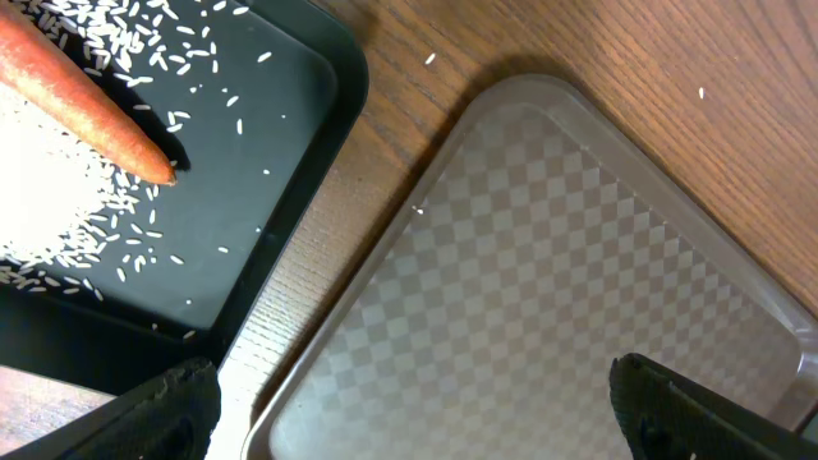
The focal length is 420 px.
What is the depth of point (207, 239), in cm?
21.1
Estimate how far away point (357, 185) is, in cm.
22.7
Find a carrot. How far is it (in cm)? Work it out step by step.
Location: (38, 70)
Edge pixels: (60, 121), (94, 84)
Span in the image = √((94 - 60)² + (121 - 84)²) = 50 px
True span ≈ 2.0 cm
Depth = focal length · true span / span in the image = 420 · 2.0 / 50 = 16.8 cm
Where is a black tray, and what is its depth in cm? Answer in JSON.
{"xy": [81, 340], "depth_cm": 19.6}
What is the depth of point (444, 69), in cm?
22.2
